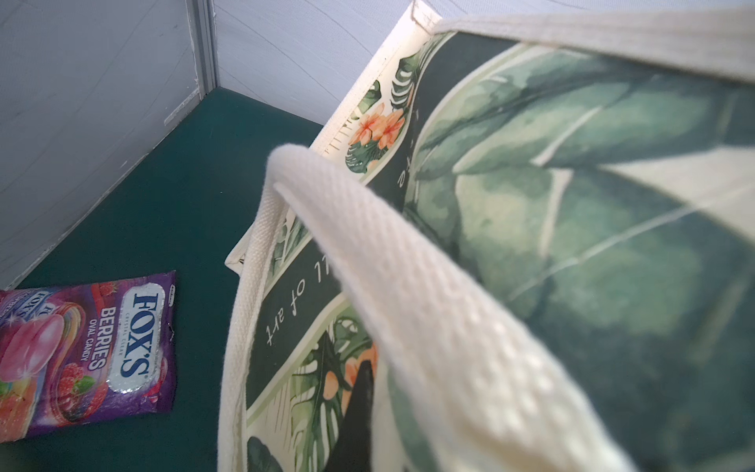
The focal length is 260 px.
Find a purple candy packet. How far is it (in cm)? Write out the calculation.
Location: (87, 361)
Endpoints: (79, 285), (94, 421)
Size in pixels = √((94 − 79)² + (421 − 285)²) = 137 px
Actual size ≈ 12.0 cm
Distance from the camera = focal length × actual size / size in pixels = 260 × 12.0 / 137 = 22.8 cm
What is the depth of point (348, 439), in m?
0.065
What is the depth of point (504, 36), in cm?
8.5
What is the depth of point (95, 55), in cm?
31.9
